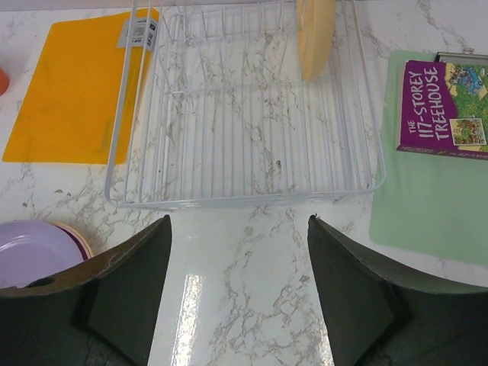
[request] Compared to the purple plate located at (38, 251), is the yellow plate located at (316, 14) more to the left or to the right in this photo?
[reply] right
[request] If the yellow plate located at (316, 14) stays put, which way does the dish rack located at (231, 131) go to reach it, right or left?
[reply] right
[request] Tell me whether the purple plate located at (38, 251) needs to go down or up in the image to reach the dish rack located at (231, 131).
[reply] up
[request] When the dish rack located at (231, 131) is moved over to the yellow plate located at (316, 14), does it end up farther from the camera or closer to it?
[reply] closer
